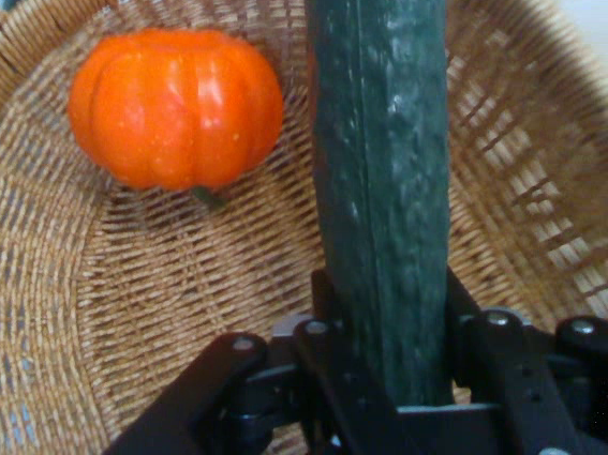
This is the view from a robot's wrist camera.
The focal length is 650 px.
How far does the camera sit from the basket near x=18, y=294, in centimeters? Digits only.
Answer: 28.1
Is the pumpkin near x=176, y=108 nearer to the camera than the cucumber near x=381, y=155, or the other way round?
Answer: cucumber
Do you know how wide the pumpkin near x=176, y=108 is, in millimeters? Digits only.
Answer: 81
